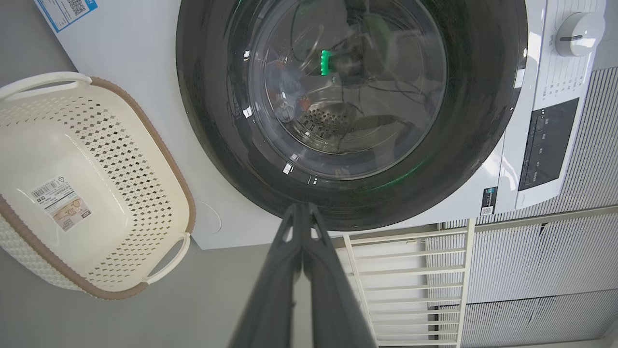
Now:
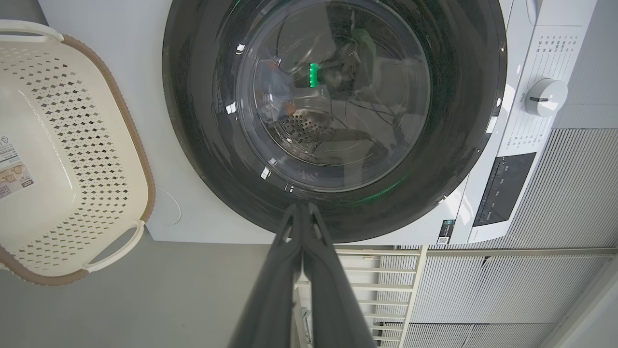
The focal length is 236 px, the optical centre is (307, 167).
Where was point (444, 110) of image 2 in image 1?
[465, 72]
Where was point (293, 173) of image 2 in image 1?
[315, 165]
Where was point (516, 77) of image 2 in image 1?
[540, 23]
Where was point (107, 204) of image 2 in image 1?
[156, 222]
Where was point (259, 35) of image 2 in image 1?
[262, 37]
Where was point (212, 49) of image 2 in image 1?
[221, 61]
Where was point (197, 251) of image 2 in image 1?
[243, 256]
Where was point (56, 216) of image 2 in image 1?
[114, 239]
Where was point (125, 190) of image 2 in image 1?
[169, 207]
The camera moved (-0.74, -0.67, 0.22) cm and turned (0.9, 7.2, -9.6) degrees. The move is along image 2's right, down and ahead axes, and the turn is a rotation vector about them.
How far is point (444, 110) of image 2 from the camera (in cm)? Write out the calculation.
In image 1: (465, 72)
Lens distortion: small
With the camera's turn undone = (465, 72) rotated by (-0.9, -7.2, 9.6) degrees = (436, 106)
Shift in x = 436 - 444 = -8 px, too small to triangulate
Depth: about 32.1 cm
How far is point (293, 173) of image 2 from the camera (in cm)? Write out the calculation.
In image 1: (315, 165)
Lens distortion: small
With the camera's turn undone = (315, 165) rotated by (-0.9, -7.2, 9.6) degrees = (285, 168)
Shift in x = 285 - 293 = -8 px, too small to triangulate
Depth: about 42.7 cm
